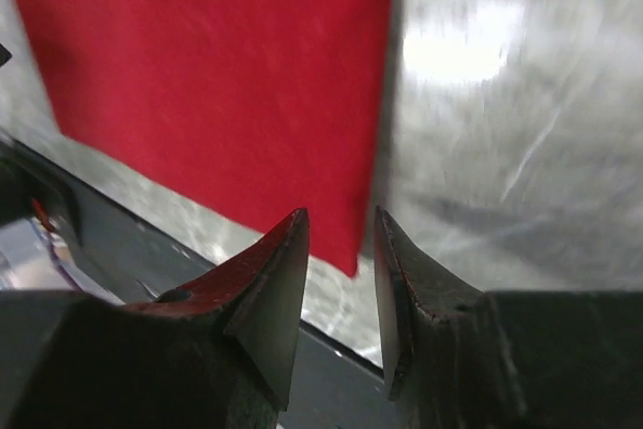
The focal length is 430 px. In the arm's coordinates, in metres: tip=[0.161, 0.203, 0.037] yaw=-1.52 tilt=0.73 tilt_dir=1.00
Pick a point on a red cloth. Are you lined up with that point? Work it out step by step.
Red cloth: at (210, 41)
Going straight down, the gripper lands at: (381, 188)
Gap right in the picture ≈ -0.088 m
Gap up in the picture ≈ 0.049 m
Picture right, in the arm's axes = (cos(yaw), sin(yaw)) = (cos(-1.52), sin(-1.52)) = (0.051, -0.999)
Picture up, in the arm's axes = (-sin(yaw), cos(yaw)) = (0.999, 0.051)
Move = gap right × picture right + gap up × picture up = -0.088 × (0.051, -0.999) + 0.049 × (0.999, 0.051) = (0.044, 0.090) m
Goal = tip + move = (0.161, 0.203) + (0.044, 0.090) = (0.205, 0.293) m
Distance to move = √(0.044² + 0.090²) = 0.100 m
Lined up (within 0.02 m)? 0.100 ≥ 0.02, so no
